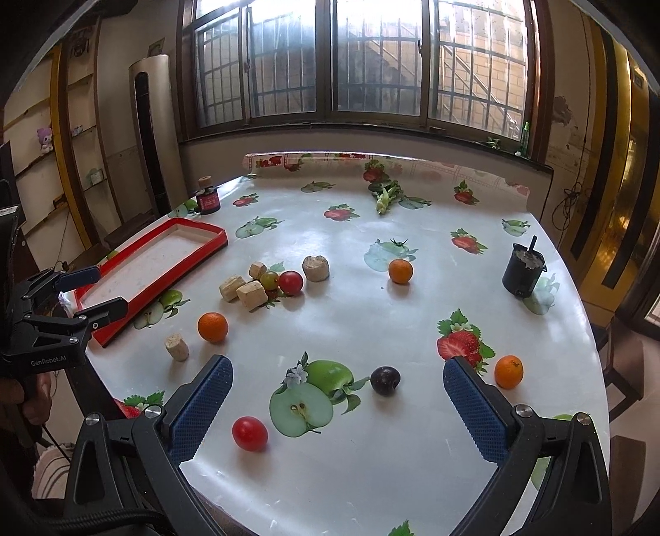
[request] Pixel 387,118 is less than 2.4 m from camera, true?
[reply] yes
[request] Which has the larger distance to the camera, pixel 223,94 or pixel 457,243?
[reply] pixel 223,94
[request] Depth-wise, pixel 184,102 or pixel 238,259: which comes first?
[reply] pixel 238,259
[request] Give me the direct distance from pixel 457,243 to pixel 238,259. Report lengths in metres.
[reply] approximately 0.39 m
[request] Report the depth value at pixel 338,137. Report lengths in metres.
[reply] approximately 1.34 m
